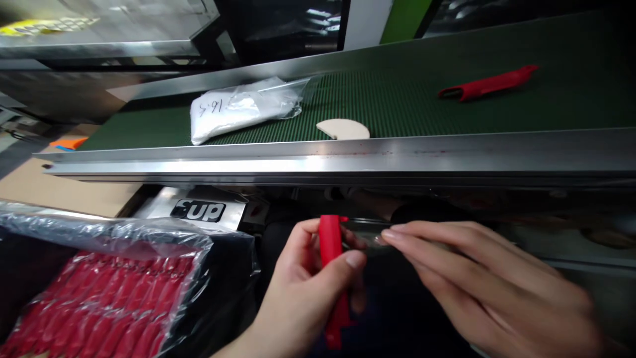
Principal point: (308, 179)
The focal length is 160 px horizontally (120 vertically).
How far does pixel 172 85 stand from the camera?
465mm

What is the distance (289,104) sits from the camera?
300mm

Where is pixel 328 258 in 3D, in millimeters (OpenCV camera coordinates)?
(17, 88, 133)

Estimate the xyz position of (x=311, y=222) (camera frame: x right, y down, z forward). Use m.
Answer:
(0.003, 0.055, 0.154)

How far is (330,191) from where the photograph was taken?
0.69m

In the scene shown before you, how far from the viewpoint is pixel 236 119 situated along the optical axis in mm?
301

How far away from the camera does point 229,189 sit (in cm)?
38.8

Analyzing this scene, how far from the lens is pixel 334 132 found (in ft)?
0.84

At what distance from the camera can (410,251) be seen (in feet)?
0.35

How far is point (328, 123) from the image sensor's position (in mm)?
264

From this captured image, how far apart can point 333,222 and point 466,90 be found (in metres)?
0.33

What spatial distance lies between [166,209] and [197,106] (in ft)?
1.44

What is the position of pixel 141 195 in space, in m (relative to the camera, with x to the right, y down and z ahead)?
(-0.598, 0.074, 0.565)

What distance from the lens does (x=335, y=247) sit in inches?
5.21
